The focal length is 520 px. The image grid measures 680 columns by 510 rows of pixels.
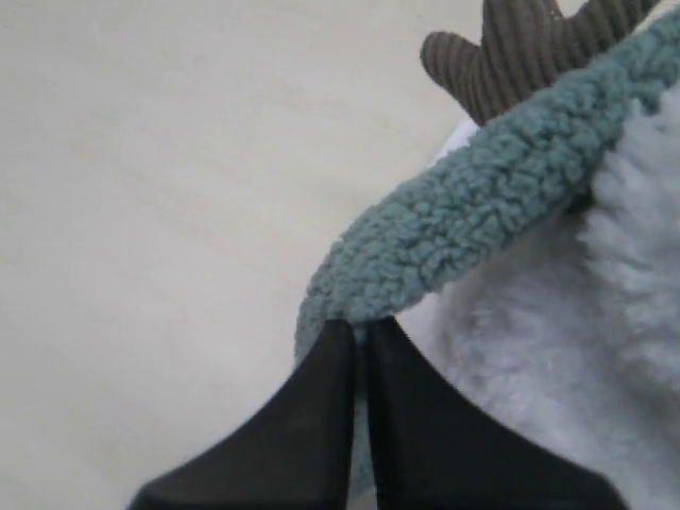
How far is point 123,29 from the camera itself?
14.52 inches

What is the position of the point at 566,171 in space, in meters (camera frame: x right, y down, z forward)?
(0.051, -0.014, 0.118)

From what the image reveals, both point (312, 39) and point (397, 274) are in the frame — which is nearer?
point (397, 274)

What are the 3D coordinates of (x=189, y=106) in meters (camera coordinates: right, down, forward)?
(-0.092, -0.078, 0.323)

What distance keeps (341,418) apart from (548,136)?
0.255ft

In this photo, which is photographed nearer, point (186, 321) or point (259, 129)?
point (186, 321)

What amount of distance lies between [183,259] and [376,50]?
6.72 inches

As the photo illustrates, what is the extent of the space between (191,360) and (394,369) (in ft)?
0.58

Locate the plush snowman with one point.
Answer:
(553, 352)

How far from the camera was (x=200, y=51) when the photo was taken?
346 mm

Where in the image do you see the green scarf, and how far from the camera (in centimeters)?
[478,203], 11.7 centimeters

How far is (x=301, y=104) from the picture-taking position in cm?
31.0

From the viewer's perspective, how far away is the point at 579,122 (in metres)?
0.12

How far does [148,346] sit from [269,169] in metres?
0.11

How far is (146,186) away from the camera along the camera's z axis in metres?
0.30

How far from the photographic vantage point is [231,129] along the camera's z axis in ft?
1.01

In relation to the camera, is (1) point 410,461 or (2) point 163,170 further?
(2) point 163,170

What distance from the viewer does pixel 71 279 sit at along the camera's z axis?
276 mm

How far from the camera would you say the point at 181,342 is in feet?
0.82
